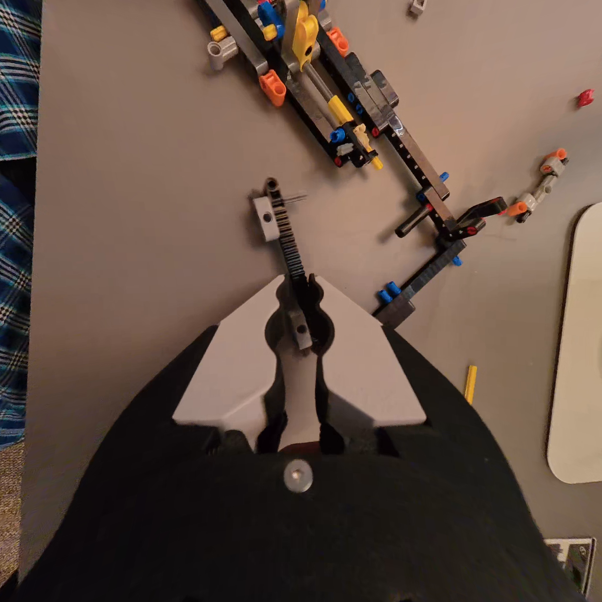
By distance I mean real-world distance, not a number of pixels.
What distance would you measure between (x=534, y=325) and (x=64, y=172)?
12.55 inches

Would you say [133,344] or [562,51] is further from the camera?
[562,51]

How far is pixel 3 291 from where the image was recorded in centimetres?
13.5

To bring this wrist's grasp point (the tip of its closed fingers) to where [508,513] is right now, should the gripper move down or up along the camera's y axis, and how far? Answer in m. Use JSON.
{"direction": "down", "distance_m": 0.055}

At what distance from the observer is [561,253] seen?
0.639ft

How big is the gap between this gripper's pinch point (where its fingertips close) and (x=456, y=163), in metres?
0.134

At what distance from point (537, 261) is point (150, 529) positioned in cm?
26.2

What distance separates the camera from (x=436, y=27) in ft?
0.538

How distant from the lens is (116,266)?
13.7 cm

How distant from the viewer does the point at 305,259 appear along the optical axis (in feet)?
0.515

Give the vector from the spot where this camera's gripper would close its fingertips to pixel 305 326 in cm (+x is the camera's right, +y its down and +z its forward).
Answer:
(0.2, 3.0, 0.1)

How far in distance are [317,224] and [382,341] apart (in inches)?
3.75

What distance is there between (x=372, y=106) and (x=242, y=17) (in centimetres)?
8.3

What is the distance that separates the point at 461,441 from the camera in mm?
59

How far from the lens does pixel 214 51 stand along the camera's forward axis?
0.439 ft

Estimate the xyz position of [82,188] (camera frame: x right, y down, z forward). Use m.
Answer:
(-0.114, -0.058, 0.131)

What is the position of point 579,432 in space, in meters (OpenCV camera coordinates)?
(0.225, 0.107, 0.204)

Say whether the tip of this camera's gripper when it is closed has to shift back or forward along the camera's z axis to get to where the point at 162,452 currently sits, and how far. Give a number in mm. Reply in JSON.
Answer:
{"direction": "back", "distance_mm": 96}

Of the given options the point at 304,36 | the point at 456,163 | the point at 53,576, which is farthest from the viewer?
the point at 456,163

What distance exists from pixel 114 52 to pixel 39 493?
23.5 cm

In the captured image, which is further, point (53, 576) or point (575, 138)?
point (575, 138)

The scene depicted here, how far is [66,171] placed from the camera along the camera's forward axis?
0.425 feet

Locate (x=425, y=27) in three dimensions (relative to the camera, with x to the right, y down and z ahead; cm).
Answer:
(8.0, -17.6, 16.2)

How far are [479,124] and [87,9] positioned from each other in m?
0.237

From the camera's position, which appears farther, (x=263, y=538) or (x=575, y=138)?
(x=575, y=138)

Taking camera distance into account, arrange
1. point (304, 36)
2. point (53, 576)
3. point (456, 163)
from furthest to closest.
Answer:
point (456, 163)
point (304, 36)
point (53, 576)

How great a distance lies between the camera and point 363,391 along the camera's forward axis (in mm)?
71
